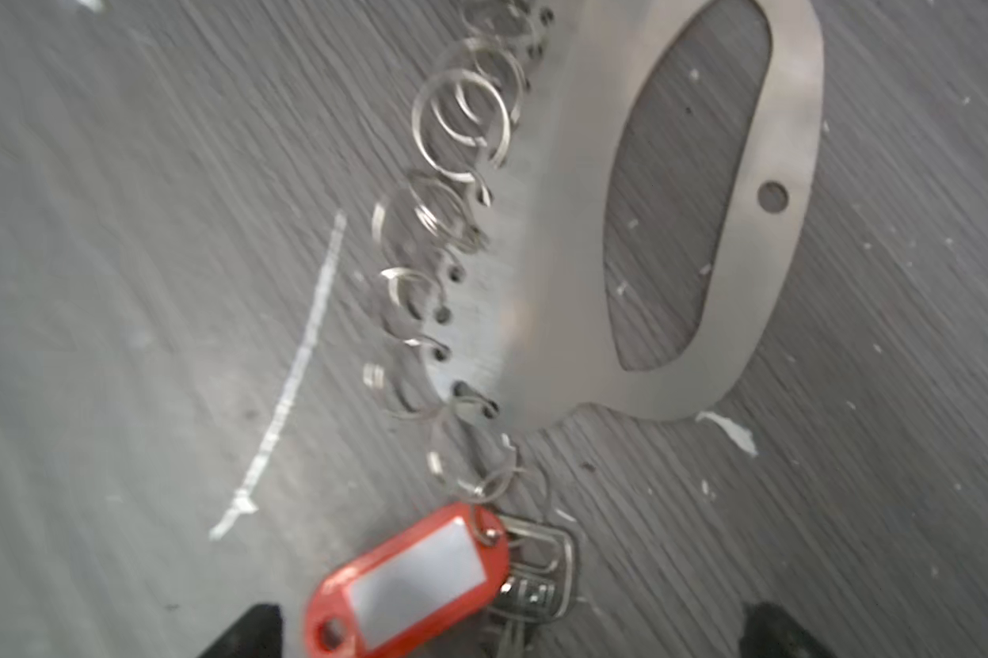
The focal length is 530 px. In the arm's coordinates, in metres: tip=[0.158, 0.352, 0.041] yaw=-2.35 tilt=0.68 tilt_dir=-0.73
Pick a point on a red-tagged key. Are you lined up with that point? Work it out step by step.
Red-tagged key: pixel (402, 593)
Spot straight below the gripper: (515, 585)
Gap right in the picture ≈ -0.026 m
Gap up in the picture ≈ -0.001 m
Picture right, in the arm's axes = (cos(yaw), sin(yaw)) = (cos(-2.35), sin(-2.35)) = (-0.703, -0.711)
Picture up, in the arm's axes = (-sin(yaw), cos(yaw)) = (0.711, -0.703)
Move = gap right × picture right + gap up × picture up = -0.026 × (-0.703, -0.711) + (-0.001) × (0.711, -0.703) = (0.018, 0.019) m
New position = tip + move = (0.158, 0.352) + (0.018, 0.019) = (0.176, 0.371) m
Length of the move = √(0.018² + 0.019²) = 0.026 m
Lined up (within 0.02 m)? 0.026 ≥ 0.02, so no
